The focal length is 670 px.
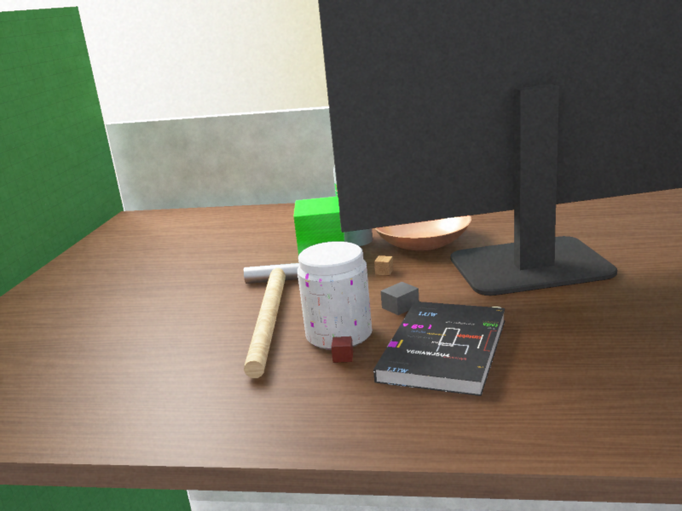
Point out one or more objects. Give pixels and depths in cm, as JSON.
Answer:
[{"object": "monitor", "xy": [502, 119], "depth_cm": 95.7}, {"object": "cube", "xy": [384, 265], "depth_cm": 106.6}, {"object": "hammer", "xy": [267, 312], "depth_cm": 93.0}, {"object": "jar", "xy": [334, 293], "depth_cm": 82.7}]

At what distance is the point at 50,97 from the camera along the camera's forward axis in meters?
1.306

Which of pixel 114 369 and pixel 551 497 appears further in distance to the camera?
pixel 114 369

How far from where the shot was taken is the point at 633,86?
963 millimetres

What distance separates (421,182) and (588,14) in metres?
0.322

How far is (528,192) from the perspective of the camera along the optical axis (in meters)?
0.974

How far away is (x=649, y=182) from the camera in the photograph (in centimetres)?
102.0

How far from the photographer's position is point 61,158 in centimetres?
133.6

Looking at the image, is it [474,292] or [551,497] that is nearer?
[551,497]

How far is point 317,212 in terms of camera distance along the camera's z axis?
110.3 cm

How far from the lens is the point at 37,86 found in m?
1.267

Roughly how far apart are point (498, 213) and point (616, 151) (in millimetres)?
331

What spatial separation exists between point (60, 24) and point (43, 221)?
41.2cm

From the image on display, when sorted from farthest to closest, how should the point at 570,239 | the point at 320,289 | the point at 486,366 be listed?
the point at 570,239
the point at 320,289
the point at 486,366

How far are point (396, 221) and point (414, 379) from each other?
299 mm

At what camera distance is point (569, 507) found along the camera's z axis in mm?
1764

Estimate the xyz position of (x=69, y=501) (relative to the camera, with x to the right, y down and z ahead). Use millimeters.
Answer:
(-539, 488, 1323)

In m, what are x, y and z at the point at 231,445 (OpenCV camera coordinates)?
(-0.115, 0.199, 0.698)
